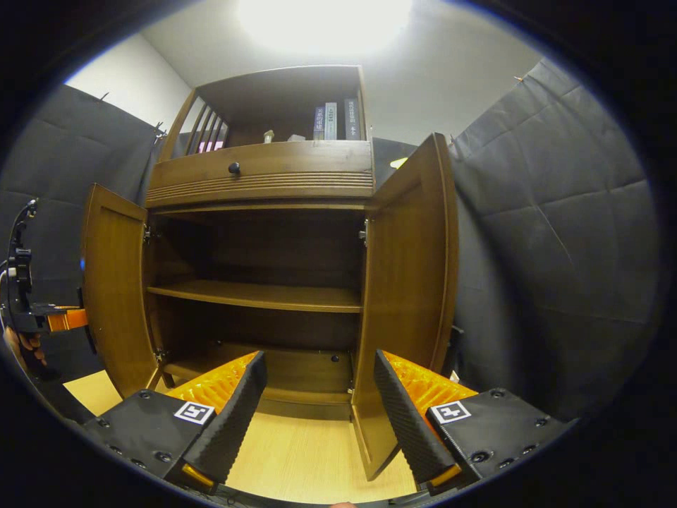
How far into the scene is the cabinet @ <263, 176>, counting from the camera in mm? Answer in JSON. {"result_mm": 411}
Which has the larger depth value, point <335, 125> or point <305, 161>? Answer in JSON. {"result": "point <335, 125>"}
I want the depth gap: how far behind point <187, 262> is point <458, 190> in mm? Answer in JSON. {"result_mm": 473}
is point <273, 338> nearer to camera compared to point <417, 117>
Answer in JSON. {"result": true}
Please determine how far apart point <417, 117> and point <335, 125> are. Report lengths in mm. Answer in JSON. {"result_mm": 1002}
